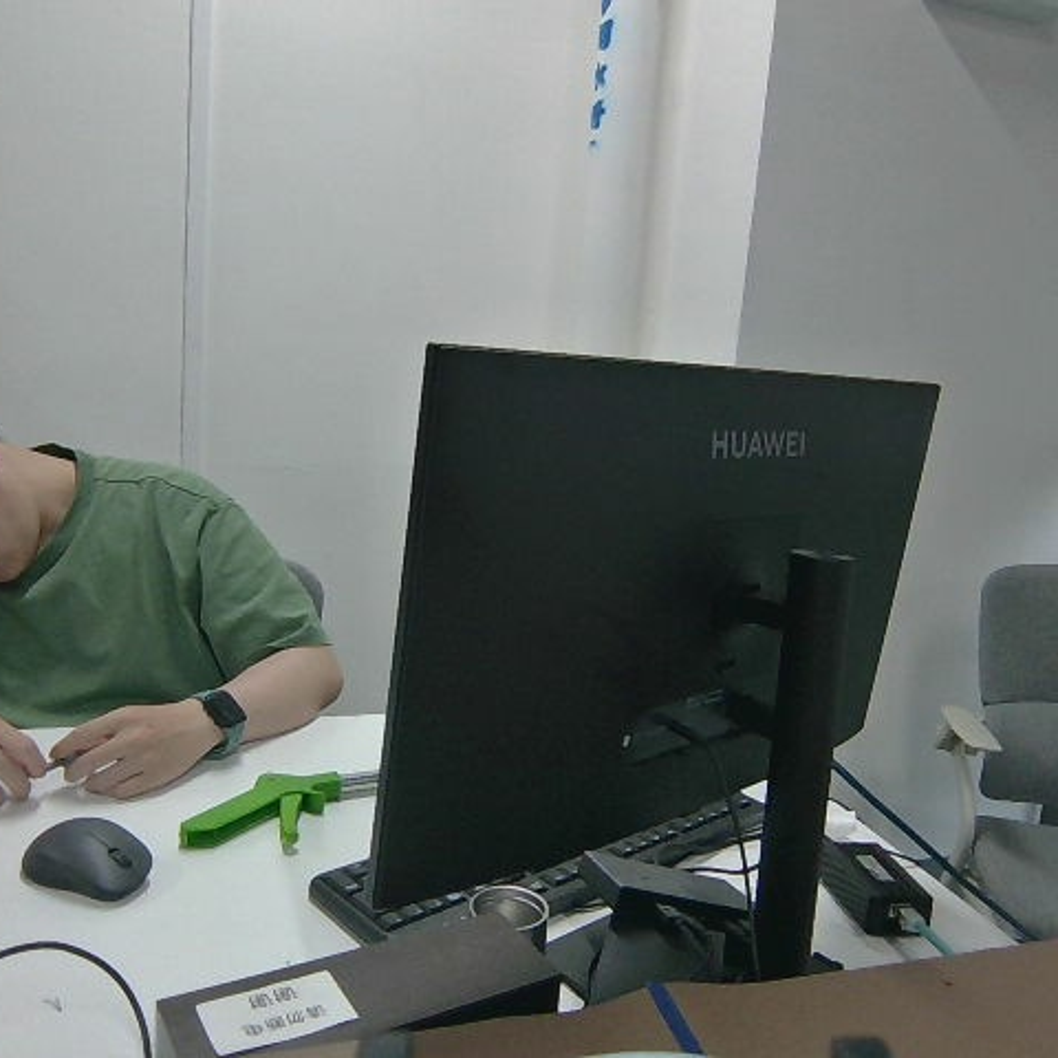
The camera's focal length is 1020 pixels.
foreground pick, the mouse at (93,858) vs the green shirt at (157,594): the mouse
